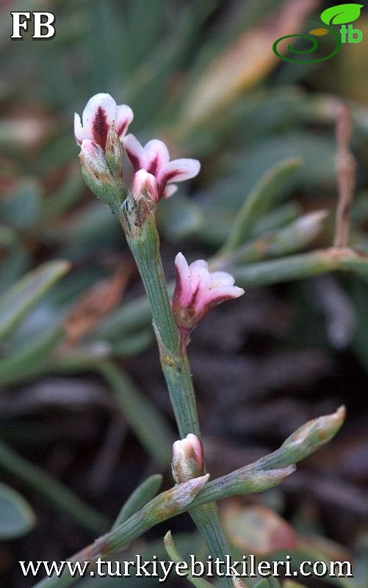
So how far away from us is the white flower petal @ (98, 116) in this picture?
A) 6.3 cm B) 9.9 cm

A

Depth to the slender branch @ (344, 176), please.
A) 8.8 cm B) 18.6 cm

A

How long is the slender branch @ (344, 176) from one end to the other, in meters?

0.011 m

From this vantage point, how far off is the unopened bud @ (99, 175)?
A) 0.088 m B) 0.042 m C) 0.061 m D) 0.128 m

C

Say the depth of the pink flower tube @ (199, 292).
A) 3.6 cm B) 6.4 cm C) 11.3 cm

B

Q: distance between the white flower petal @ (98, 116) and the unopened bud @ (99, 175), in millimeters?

4 mm

